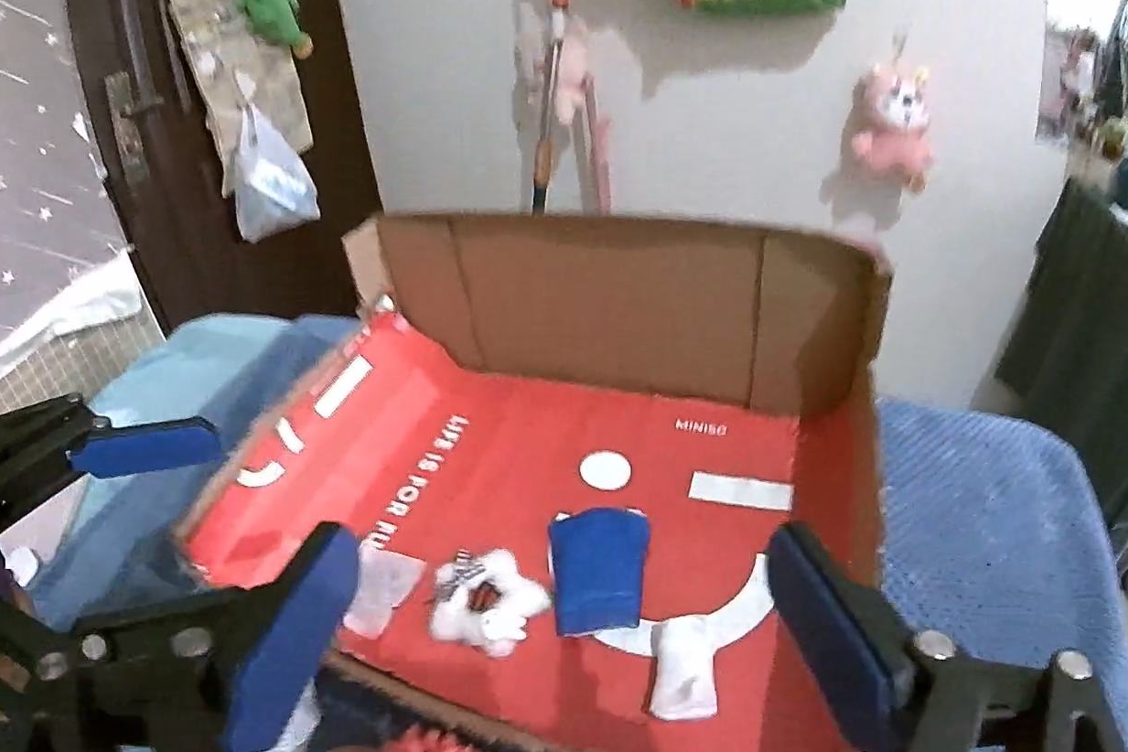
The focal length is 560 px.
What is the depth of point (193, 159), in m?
1.02
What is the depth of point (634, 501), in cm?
33.4
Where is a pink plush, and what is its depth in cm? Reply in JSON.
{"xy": [894, 115], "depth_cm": 83.5}
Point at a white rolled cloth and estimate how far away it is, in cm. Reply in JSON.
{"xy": [683, 669], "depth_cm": 22.5}
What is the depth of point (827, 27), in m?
0.87
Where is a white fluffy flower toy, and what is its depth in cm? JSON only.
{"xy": [488, 597], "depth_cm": 27.4}
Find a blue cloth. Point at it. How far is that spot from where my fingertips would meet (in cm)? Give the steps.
Where the fingertips would meet: at (565, 528), depth ≈ 12.9 cm
Blue cloth: at (598, 568), depth ≈ 28.4 cm
Forward = object depth - fingertip depth = 28.4 - 12.9 = 15.5 cm
Right of the fingertips ≈ 1.9 cm
Down from the fingertips ≈ 6.6 cm
Total distance = sqrt(forward^2 + right^2 + down^2) = sqrt(15.5^2 + 1.9^2 + 6.6^2) = 17.0 cm
